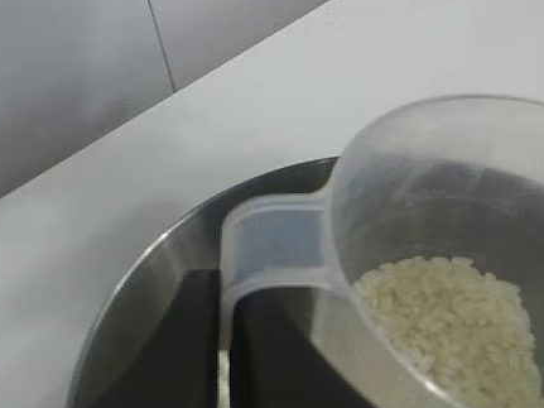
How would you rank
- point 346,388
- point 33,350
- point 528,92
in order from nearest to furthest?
point 346,388 < point 33,350 < point 528,92

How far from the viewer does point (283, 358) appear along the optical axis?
0.292 ft

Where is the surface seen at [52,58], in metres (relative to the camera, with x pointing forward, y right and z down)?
(0.489, -0.169, -0.112)

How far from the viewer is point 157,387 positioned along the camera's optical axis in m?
0.08

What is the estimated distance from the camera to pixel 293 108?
46.8cm

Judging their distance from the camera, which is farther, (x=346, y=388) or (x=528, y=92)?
(x=528, y=92)

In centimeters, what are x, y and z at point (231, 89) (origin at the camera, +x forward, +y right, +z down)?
(50.3, -3.1, -9.0)

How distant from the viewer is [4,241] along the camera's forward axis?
43.1cm

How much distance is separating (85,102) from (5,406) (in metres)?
0.26

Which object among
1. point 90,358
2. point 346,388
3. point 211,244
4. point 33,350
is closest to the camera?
point 346,388

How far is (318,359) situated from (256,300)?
0.02m

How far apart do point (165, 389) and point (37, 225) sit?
0.39 m

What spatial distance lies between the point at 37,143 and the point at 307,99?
220mm

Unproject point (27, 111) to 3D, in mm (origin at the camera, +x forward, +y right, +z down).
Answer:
(496, -191, -72)

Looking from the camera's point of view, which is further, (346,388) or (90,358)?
(90,358)

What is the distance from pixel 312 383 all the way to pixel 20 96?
1.510 ft

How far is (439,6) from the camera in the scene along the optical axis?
0.53 m

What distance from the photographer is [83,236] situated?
16.48 inches

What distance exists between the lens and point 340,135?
0.43m

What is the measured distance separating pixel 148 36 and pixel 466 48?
25.3 centimetres

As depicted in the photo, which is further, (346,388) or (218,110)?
(218,110)

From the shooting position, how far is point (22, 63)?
475 millimetres

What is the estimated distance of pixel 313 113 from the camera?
45.8 cm
